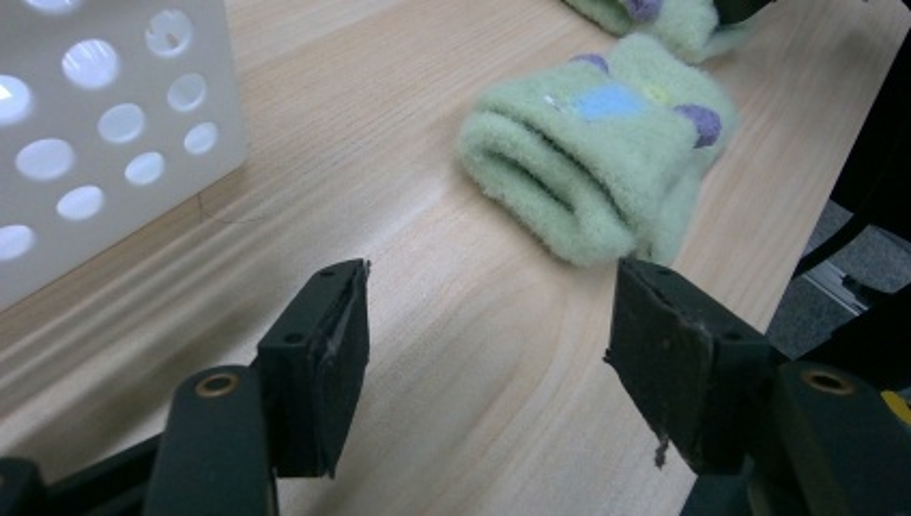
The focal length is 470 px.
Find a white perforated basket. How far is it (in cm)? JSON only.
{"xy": [121, 123], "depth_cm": 9.6}
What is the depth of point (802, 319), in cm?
98.1
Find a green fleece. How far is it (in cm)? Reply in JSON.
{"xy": [594, 138], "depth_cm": 14.1}
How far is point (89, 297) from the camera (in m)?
0.114
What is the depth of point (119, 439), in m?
0.102
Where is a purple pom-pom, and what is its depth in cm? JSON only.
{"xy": [703, 117], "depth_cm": 16.1}
